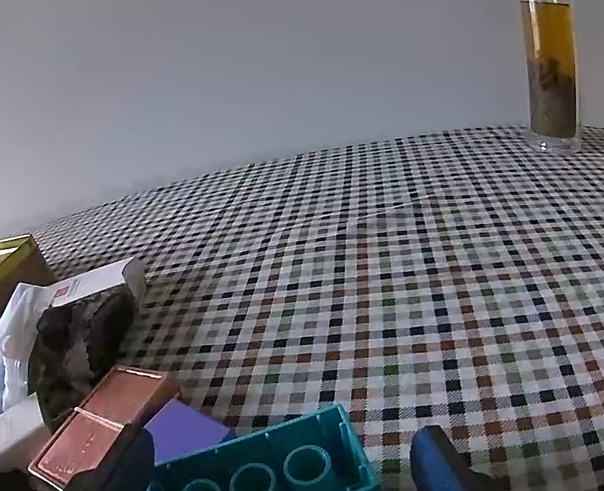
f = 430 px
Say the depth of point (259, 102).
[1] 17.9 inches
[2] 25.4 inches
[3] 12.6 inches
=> 1
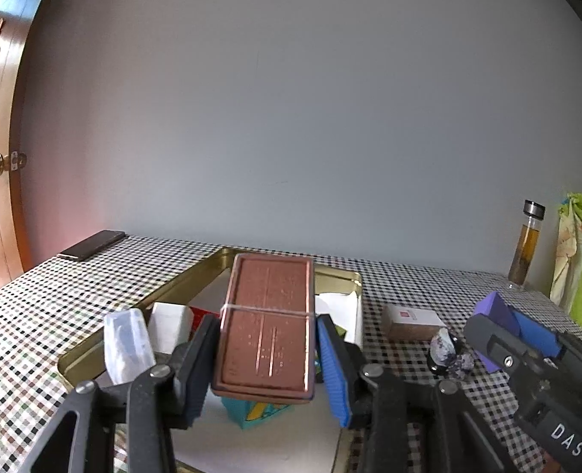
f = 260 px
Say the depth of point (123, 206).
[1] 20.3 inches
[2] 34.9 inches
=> 1
